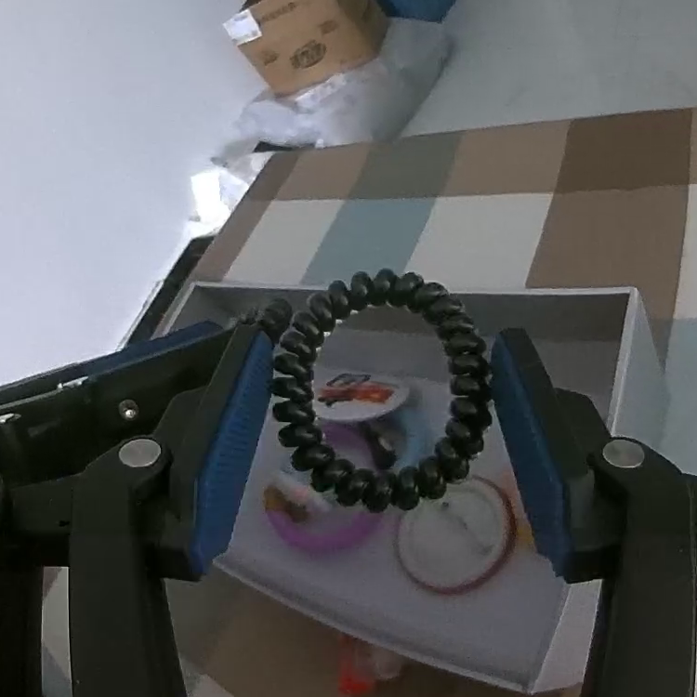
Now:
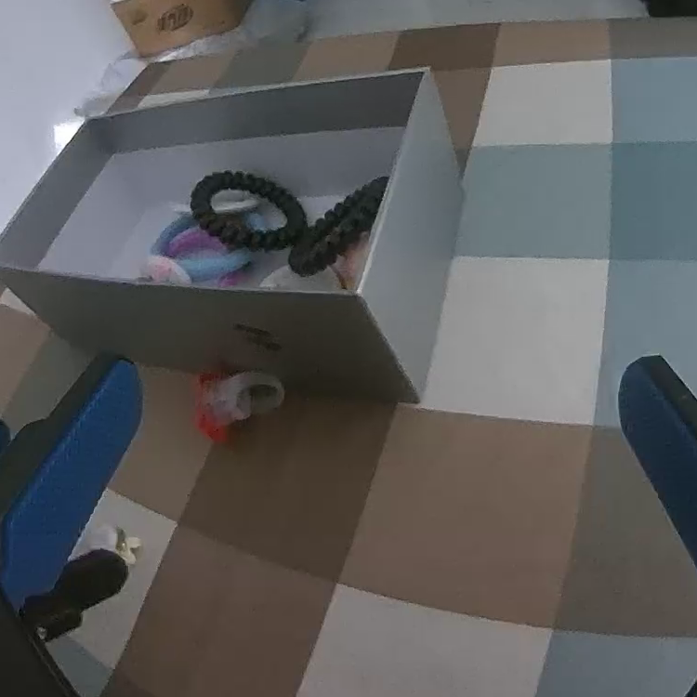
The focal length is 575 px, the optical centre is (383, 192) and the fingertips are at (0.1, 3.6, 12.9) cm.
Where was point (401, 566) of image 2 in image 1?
out of view
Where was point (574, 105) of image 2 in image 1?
out of view
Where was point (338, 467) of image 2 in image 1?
out of view
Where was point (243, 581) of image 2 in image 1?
out of view
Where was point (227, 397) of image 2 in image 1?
[373, 660]
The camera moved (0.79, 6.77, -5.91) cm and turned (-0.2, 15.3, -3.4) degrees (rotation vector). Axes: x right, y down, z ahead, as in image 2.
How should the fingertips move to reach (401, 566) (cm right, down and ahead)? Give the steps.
Same point in image 1: out of view, so can't triangulate
Depth ≈ 13.9 cm
Right of the camera ≈ 0.5 cm
Down from the camera ≈ 10.7 cm
From the fingertips = (right, down, depth) − fingertips = (0.5, 10.7, 13.9) − (0.1, 3.6, 12.9) = (0.4, 7.1, 1.0) cm
If I closed now, would that point be between the fingertips? no
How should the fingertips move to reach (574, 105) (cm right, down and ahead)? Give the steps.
Same point in image 1: out of view, so can't triangulate
Depth ≈ 25.5 cm
Right of the camera ≈ 8.9 cm
Down from the camera ≈ -4.0 cm
From the fingertips = (right, down, depth) − fingertips = (8.9, -4.0, 25.5) − (0.1, 3.6, 12.9) = (8.8, -7.6, 12.6) cm
If I closed now, would that point be between the fingertips? no
